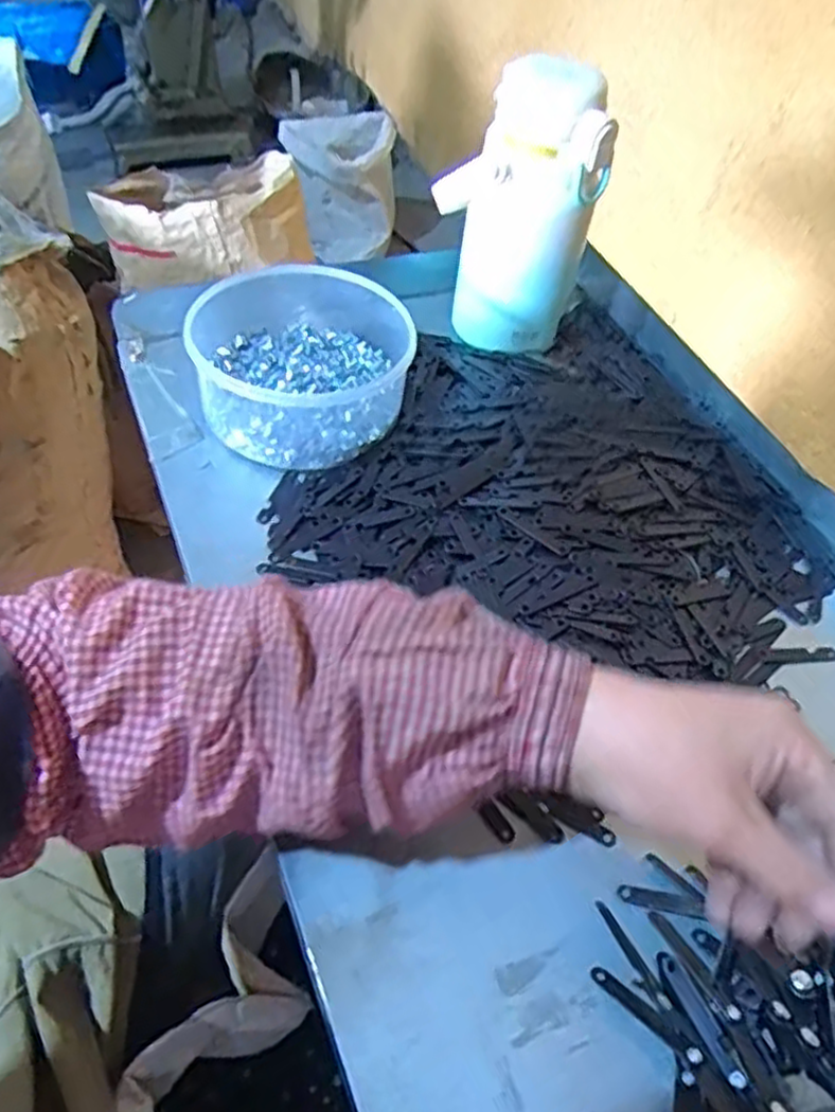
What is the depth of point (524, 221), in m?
0.53
